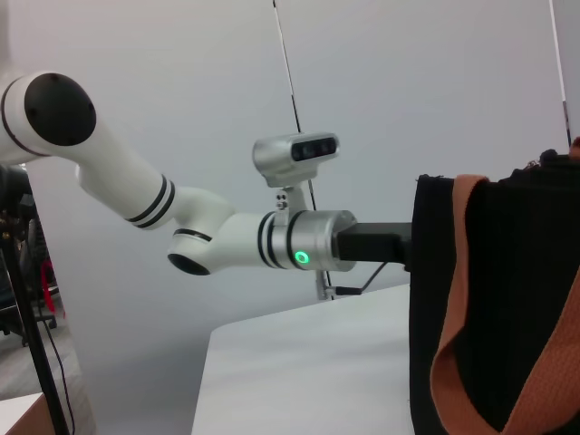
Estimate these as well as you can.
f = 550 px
Query: For this image, determine the depth of point <352, 317>. (in cm) A rough figure will do. Tell me briefly.
Result: About 78 cm from the camera.
Query: How far off is point <402, 31> from whoever took this picture in cm? A rough figure will do. Tell me briefly.
Result: 82 cm or so.
Query: Along the camera's depth axis, how much farther is point <191, 130> than point <503, 284> in cm? A rough figure will do. Tell me briefly.
Result: About 50 cm further away.
Query: What's the distance between point <199, 319> and point <449, 47> in cm? A rough figure will do. Tell me briefly.
Result: Around 56 cm, point to point.
Query: What's the camera depth reading for point <199, 319> in cm? A rough figure will do. Tell me briefly.
Result: It's 85 cm away.
Query: What distance separates point <444, 63> from the camera in cm? A rough figure will do. Tell me briefly.
Result: Point <444, 63> sits about 84 cm away.
Query: From the camera's point of view, is point <449, 47> more than 160 cm away?
Result: No
